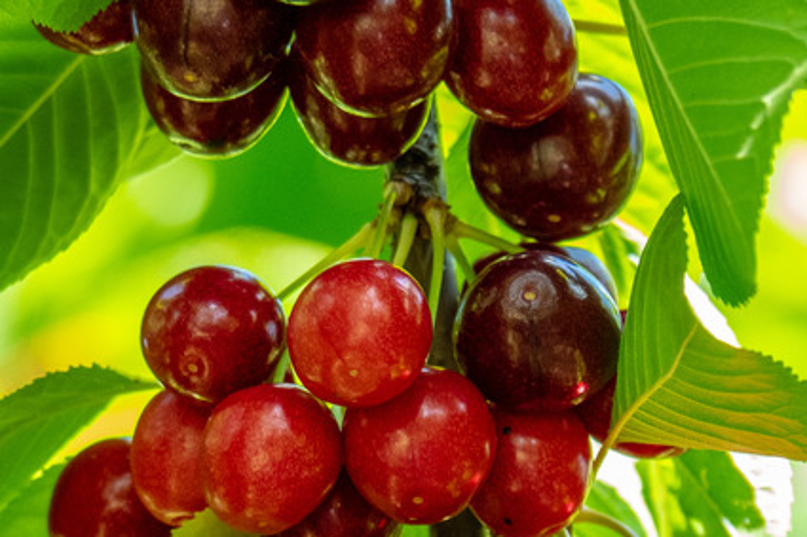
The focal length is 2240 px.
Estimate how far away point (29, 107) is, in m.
0.344
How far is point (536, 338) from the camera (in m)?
0.279
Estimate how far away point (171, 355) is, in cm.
29.2
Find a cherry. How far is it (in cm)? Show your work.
Position in the image: (563, 164)
Edges: (487, 205), (638, 122)
Span in the image = sqrt((638 - 487)**2 + (205 - 122)**2) = 172 px
Actual span ~ 2.3 cm
Depth = focal length * actual span / span in the image = 2240 * 2.3 / 172 = 30.0 cm
